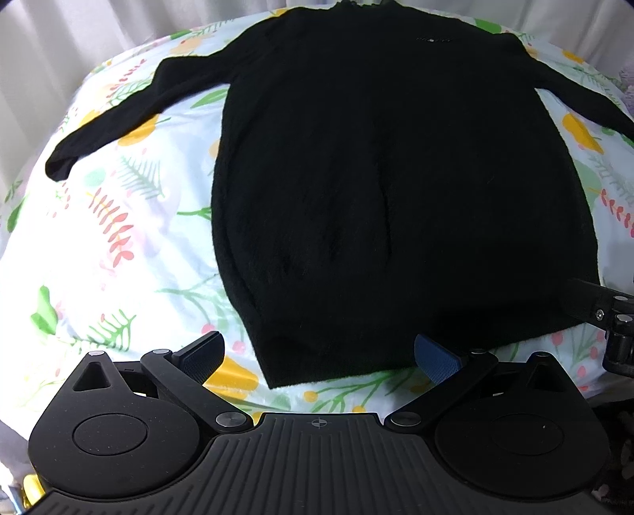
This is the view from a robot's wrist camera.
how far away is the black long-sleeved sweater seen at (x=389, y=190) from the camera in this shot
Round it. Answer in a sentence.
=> The black long-sleeved sweater seen at (x=389, y=190) sits about 10 inches away.
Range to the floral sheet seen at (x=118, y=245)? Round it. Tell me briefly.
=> 11 inches.
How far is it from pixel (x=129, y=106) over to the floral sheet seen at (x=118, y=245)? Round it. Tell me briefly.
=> Straight line: 10 inches.
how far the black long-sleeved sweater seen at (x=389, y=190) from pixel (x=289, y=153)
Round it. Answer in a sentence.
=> It's about 4 inches.
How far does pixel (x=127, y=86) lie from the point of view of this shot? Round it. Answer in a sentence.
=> It's roughly 15 inches from the lens.
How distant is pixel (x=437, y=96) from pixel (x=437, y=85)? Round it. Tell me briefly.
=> Roughly 1 inch in a straight line.
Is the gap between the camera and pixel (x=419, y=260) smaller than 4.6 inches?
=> No.
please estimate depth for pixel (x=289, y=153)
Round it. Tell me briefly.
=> Close to 11 inches.
